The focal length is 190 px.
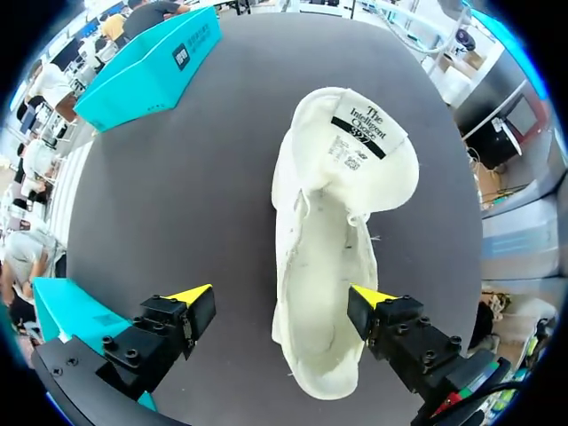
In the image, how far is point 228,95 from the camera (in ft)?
0.93

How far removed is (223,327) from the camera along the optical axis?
20.3 cm

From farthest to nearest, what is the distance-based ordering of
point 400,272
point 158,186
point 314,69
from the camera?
point 314,69 → point 158,186 → point 400,272

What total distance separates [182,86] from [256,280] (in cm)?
40.3

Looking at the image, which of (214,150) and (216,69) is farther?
(216,69)

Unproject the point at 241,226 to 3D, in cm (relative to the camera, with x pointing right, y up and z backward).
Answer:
(-5.1, -1.1, -23.1)

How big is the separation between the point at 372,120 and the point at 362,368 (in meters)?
0.29

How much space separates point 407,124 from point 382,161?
28.8 centimetres

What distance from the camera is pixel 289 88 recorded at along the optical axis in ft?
0.93

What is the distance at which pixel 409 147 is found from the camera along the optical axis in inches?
2.74

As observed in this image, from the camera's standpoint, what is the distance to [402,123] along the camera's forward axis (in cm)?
26.3

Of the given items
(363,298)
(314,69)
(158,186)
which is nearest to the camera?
(363,298)

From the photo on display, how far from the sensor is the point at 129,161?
0.867 ft

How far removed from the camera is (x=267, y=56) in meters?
0.31

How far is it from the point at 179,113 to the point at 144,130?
0.09m

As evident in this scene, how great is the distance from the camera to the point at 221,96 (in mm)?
284

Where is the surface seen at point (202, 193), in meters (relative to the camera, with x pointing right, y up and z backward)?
(-0.110, 0.034, -0.243)

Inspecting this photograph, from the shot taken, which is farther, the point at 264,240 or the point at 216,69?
the point at 216,69

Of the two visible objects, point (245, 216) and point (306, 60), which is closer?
point (245, 216)

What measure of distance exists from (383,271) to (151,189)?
36.5 cm

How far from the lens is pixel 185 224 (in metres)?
0.23

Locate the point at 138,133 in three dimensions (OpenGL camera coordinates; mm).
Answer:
(-304, 177, -279)

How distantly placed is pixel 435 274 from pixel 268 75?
0.46m
